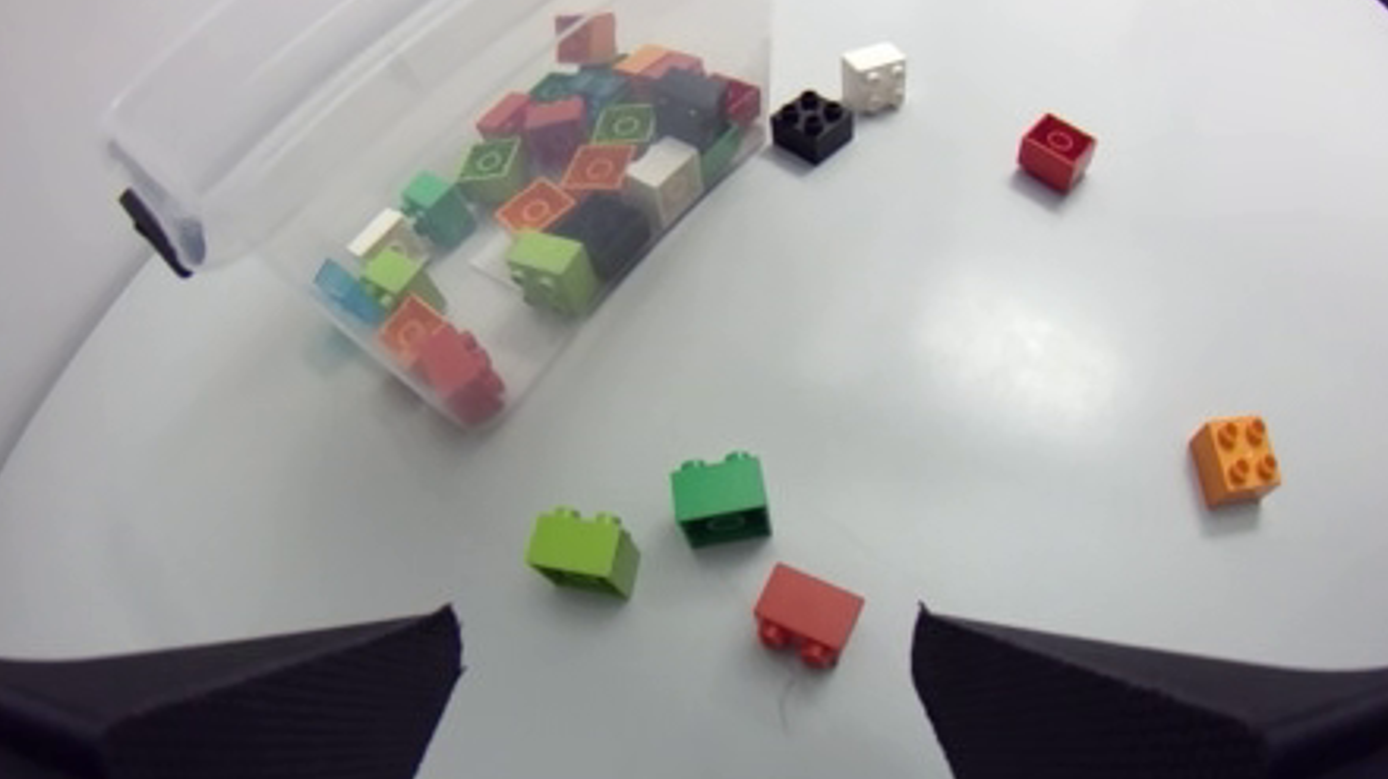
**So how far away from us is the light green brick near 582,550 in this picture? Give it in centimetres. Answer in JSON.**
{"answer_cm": 24.4}

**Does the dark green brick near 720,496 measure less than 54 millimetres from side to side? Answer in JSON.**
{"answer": true}

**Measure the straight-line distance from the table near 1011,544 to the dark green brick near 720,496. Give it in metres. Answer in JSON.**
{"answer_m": 0.113}

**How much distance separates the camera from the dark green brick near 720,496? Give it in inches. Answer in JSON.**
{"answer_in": 9.6}

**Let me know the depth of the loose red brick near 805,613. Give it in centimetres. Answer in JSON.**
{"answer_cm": 22.2}

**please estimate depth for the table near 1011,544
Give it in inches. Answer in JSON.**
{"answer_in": 9.8}

